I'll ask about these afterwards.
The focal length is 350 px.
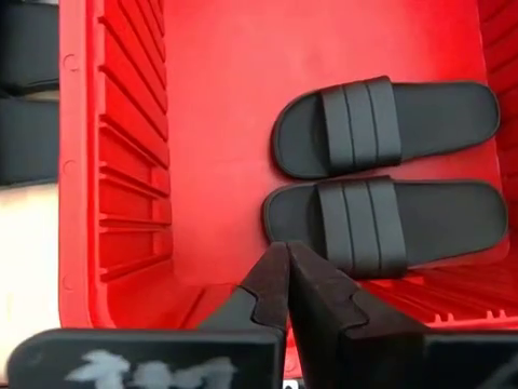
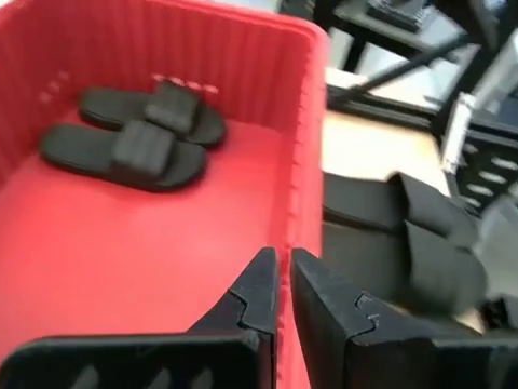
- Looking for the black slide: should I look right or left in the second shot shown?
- Left
